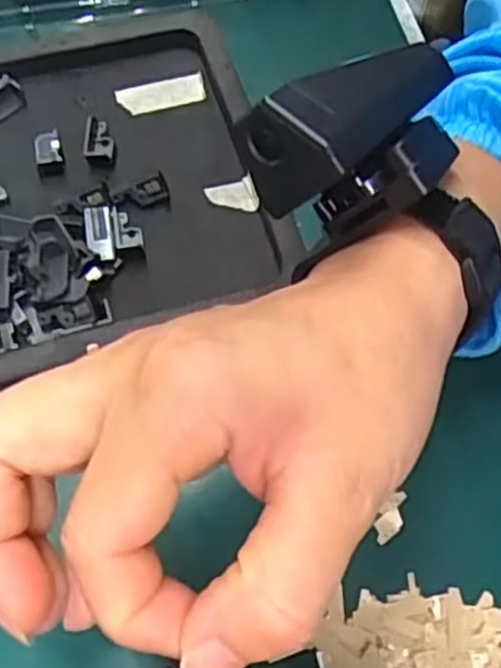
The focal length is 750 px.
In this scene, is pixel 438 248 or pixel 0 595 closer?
pixel 0 595

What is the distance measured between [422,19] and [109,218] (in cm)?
20.0

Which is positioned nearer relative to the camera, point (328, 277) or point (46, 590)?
point (46, 590)

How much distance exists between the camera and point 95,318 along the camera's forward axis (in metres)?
0.273

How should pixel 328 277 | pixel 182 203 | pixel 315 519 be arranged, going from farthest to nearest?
pixel 182 203 → pixel 328 277 → pixel 315 519

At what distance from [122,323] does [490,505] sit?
14.7cm

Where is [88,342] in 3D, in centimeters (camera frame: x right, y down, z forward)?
(-5.7, 0.3, 26.9)

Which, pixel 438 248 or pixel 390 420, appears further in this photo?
pixel 438 248

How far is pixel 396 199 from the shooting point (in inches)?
7.97

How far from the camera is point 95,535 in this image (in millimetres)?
158

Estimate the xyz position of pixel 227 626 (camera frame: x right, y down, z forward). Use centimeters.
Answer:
(-0.4, 5.9, 15.7)

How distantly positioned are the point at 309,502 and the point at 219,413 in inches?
1.10

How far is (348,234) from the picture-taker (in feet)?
0.707

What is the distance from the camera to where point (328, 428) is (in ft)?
0.550

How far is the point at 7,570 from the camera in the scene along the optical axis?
0.552 ft

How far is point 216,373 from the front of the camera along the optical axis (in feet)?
0.522

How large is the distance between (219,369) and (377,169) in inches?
3.02

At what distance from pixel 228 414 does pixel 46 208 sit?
17.4 centimetres

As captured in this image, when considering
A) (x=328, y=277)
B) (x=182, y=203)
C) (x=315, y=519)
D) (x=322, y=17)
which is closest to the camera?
(x=315, y=519)

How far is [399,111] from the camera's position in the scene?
0.664 feet

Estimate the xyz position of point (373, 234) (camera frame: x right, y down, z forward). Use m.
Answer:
(0.036, -0.029, 0.215)

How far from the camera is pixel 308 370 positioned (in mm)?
166
